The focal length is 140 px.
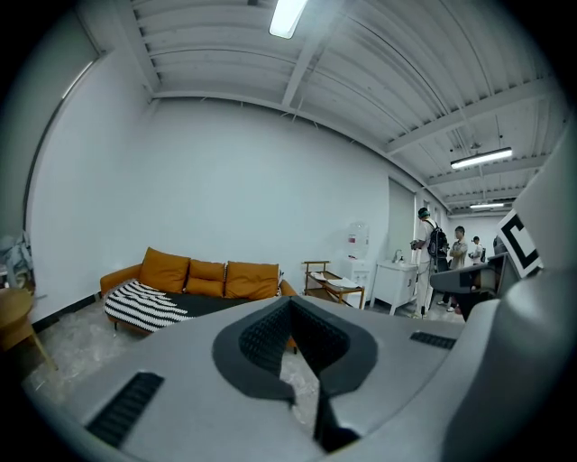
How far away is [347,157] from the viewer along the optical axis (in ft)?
6.05

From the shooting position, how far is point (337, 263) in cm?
176.7

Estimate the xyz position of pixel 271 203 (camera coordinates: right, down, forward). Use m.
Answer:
(-0.190, -0.300, 1.517)

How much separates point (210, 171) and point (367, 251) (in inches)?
81.09

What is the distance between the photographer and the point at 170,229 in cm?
118.5

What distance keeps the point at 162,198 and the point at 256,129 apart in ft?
4.48

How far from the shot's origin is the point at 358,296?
145.8cm

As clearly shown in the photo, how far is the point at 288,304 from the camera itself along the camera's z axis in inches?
3.87

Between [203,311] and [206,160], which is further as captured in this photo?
[206,160]

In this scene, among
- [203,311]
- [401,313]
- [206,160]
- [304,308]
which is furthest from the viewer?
[401,313]

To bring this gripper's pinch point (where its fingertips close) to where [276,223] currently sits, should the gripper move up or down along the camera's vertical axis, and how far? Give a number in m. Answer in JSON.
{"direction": "up", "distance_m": 0.128}

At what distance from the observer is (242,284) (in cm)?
122.4

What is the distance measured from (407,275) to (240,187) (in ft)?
8.48

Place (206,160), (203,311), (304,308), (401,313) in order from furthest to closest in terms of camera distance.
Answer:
(401,313) > (206,160) > (203,311) > (304,308)

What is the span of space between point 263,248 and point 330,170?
1355mm

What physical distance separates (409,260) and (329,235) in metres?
2.38

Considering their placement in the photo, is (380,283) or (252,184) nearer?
(252,184)

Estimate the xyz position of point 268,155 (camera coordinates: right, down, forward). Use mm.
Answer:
(-243, -889, 1503)

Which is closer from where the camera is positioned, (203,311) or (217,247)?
(203,311)

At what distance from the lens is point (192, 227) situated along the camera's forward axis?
1260 mm

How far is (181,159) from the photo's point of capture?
1.21 metres

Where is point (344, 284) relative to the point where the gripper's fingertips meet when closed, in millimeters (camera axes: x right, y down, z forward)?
(482, 425, 983)

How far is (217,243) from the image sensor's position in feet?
4.40

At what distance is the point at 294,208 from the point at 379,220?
1491 millimetres

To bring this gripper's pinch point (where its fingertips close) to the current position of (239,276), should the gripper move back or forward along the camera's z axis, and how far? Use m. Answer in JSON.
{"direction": "forward", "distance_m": 1.138}

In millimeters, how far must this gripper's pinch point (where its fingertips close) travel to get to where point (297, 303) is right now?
15

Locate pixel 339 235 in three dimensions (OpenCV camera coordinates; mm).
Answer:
(688, 69, 1778)
